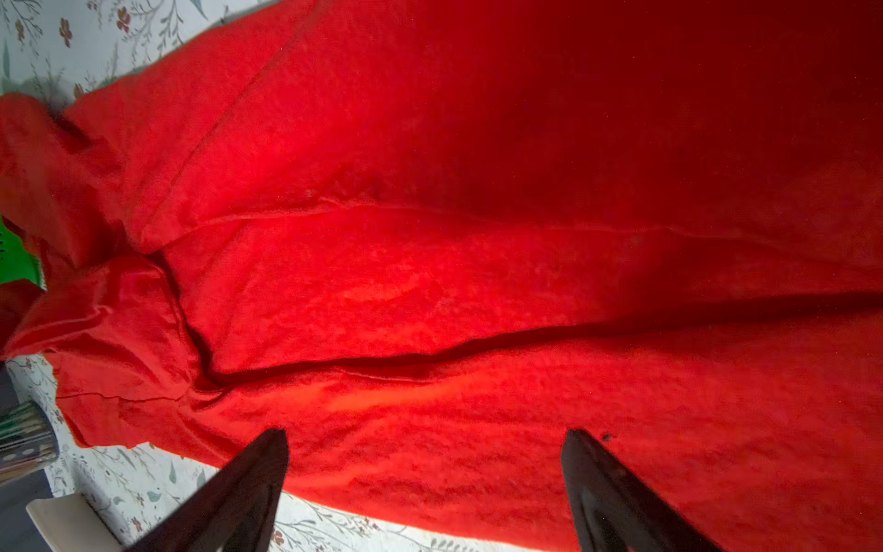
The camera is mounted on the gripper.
Prompt: distance left right from fingers to the cloth @ 418,232?
Response: 2 mm to the left

Prompt: Determine if the end effector, advanced 170 mm along its pointing direction, would still be short of the cloth @ 418,232.
Response: no

Prompt: What vertical offset, in the gripper frame, lies between the cloth @ 418,232 and the gripper's approach axis?
Response: 37 mm up

